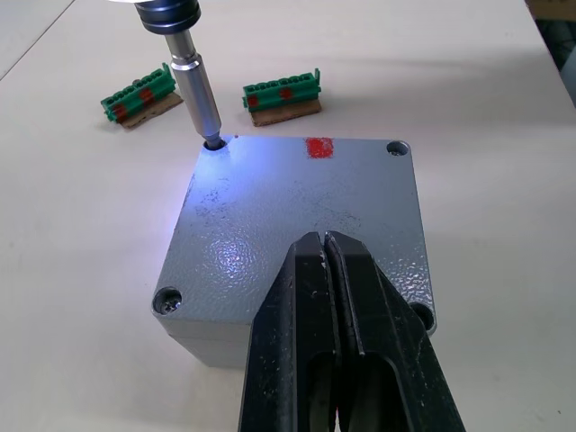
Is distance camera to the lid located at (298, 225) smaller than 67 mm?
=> no
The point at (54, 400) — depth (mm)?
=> 132 mm
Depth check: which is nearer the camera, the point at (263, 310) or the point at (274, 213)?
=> the point at (263, 310)
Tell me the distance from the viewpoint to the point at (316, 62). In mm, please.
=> 250 mm
